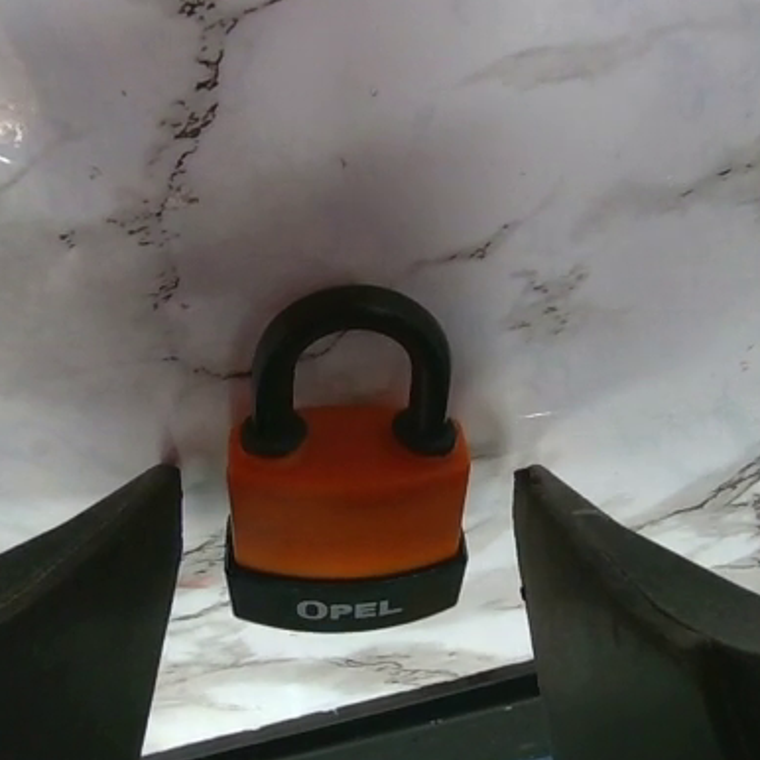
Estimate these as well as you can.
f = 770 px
Looking at the picture, what's the actual width of the orange padlock? [millimetres]
=> 41
How far away does the black shackle sit from the point where this was shot? [millimetres]
=> 130
